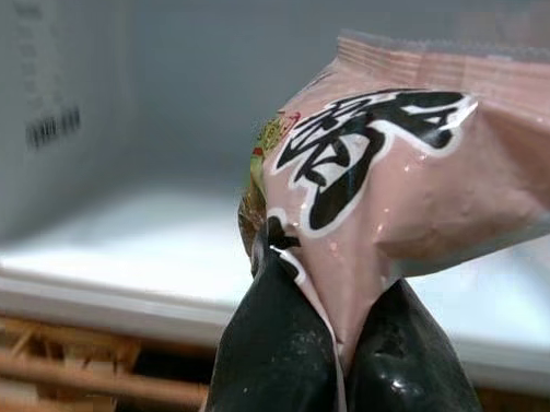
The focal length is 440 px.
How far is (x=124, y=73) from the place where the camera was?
37.6 centimetres

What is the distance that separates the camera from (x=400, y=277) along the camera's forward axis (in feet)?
0.214

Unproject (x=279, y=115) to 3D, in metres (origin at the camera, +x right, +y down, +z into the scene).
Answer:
(0.001, -0.025, 0.120)

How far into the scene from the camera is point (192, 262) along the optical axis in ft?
0.945

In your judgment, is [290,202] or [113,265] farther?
[113,265]

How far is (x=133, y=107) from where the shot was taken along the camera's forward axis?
0.392m

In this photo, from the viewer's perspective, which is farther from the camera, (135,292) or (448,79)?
(135,292)

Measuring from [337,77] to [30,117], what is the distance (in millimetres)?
249

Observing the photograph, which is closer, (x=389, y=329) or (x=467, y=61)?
(x=389, y=329)

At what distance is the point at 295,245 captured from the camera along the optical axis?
0.069 metres

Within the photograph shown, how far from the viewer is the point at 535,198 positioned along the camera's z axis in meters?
0.062

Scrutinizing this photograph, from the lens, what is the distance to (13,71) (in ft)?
0.901

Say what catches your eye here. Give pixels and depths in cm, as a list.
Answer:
- pink snack bag (406,177): 6.3 cm

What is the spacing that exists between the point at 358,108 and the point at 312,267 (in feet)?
0.122

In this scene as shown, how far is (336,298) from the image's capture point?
63 mm

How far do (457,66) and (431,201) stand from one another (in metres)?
0.036

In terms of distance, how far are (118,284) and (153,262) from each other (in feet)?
0.087

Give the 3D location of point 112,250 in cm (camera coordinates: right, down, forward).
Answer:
(-10.6, 2.9, 29.0)
